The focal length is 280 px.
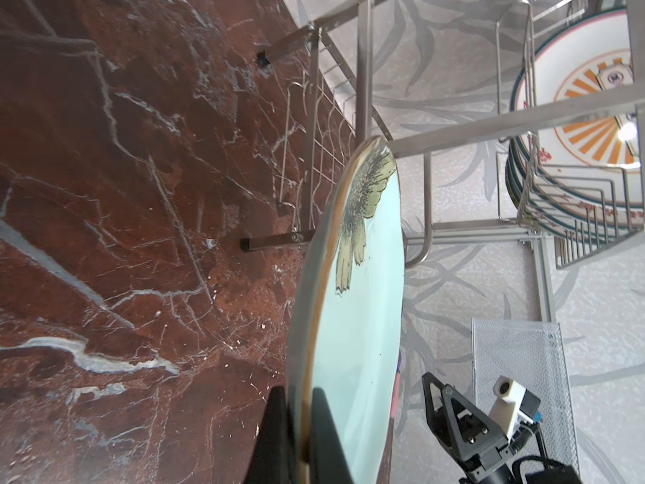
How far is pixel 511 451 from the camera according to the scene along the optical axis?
14.95 inches

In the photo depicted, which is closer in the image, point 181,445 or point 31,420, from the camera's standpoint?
point 31,420

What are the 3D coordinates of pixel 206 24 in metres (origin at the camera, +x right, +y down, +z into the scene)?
(-0.123, -0.215, 0.292)

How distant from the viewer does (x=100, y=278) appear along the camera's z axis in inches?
7.92

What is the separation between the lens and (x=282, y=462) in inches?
2.40

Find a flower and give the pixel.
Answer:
(361, 208)

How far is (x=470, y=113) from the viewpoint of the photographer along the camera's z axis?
0.586 m

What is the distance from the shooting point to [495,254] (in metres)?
0.904

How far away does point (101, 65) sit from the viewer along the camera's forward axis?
206mm

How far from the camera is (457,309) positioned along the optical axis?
89.1 centimetres

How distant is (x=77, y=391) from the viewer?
18.7cm

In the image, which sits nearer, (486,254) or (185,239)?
(185,239)

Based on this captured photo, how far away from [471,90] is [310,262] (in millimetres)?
597

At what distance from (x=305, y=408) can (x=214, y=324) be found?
24.3 cm

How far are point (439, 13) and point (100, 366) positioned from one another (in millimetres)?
585

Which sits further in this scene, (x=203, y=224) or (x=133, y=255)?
(x=203, y=224)

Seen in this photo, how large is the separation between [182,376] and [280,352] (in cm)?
14.7

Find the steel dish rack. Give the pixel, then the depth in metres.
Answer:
[469,133], 0.215 metres

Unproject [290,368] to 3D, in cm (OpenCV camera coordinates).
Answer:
(-0.9, 3.3, 7.9)
